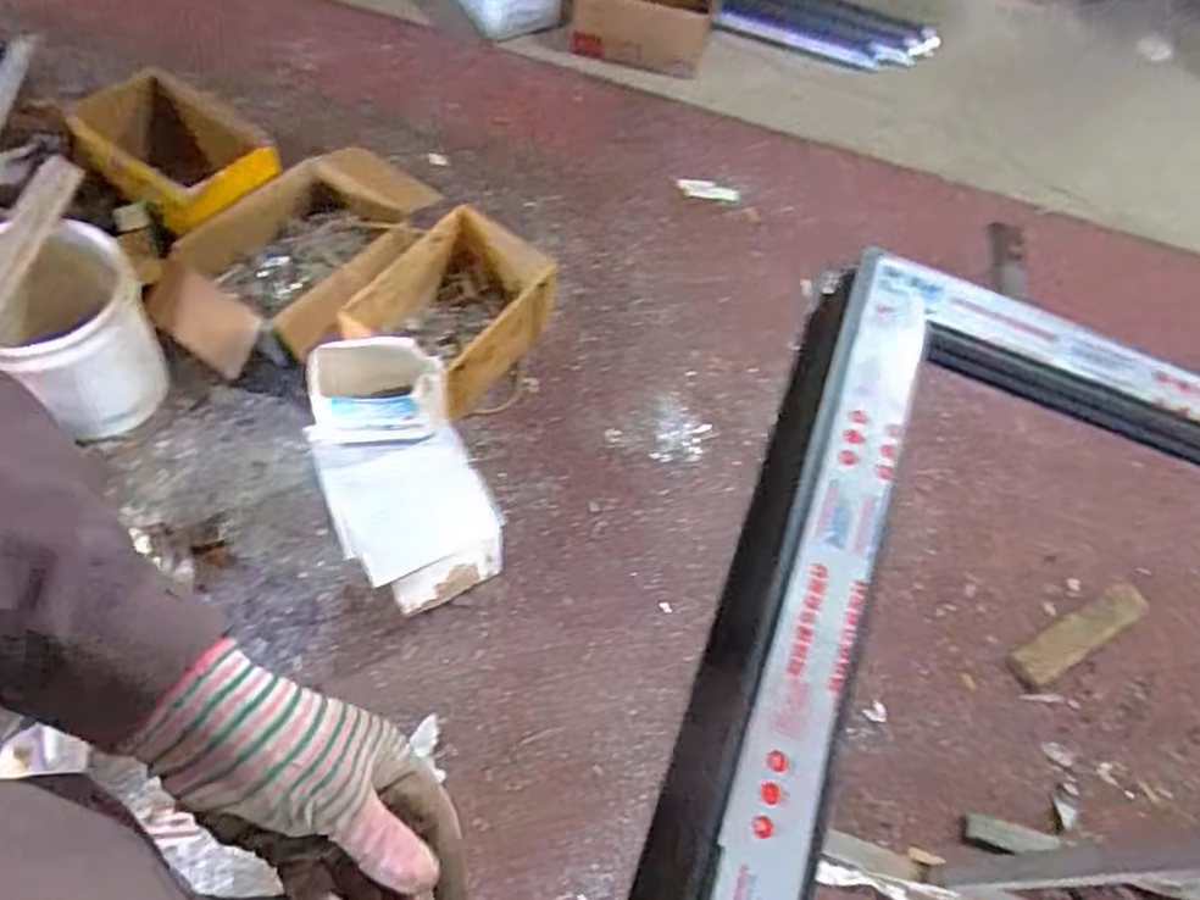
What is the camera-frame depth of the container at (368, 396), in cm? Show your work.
Opposite edges: (307, 390), (446, 390)
Physical size parallel to the image plane: about 22.4 cm
Size in pixels = 446 - 307 = 139 px
Focal length: about 820 px
Depth = focal length * physical size / size in pixels = 820 * 22.4 / 139 = 132.1 cm
